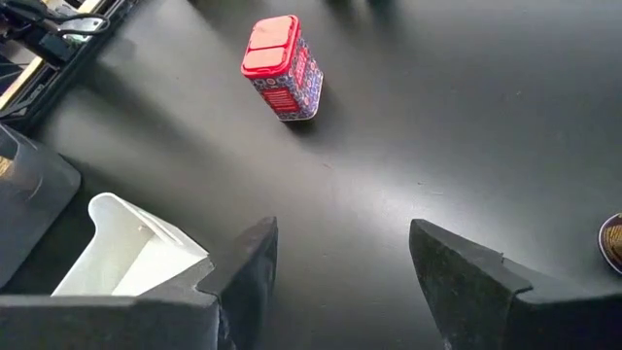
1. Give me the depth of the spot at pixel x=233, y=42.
Around 17.5 in.
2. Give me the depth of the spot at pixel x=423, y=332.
Around 9.1 in.
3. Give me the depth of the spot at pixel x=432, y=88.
Around 12.1 in.
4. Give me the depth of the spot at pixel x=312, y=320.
Around 10.3 in.
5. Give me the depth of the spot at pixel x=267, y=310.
Around 10.9 in.
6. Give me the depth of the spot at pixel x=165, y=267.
Around 12.7 in.
